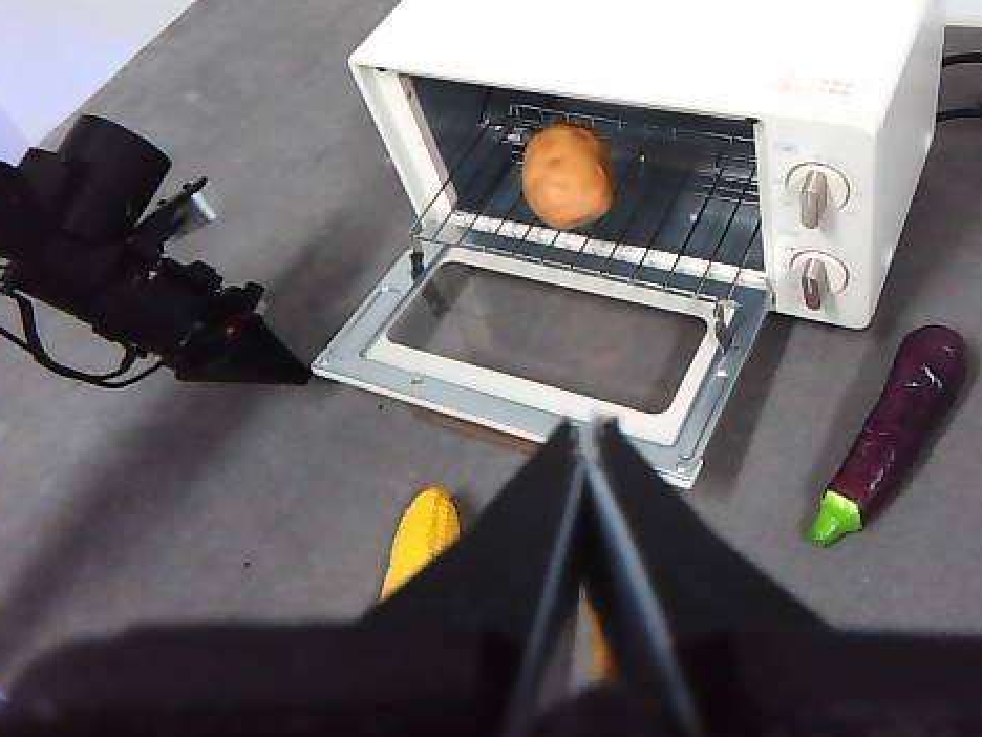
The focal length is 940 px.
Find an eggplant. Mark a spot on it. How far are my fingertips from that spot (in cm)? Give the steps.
Where the fingertips would meet: pixel (592, 442), depth ≈ 13.4 cm
Eggplant: pixel (928, 372), depth ≈ 58.7 cm
Forward = object depth − fingertip depth = 58.7 − 13.4 = 45.3 cm
Right of the fingertips ≈ 20.7 cm
Down from the fingertips ≈ 4.4 cm
Straight-line distance = √(forward² + right² + down²) = √(45.3² + 20.7² + 4.4²) = 50.0 cm
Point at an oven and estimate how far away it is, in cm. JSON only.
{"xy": [760, 116], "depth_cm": 53.4}
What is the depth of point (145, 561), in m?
0.637
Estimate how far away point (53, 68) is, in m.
1.446
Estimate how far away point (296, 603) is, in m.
0.598
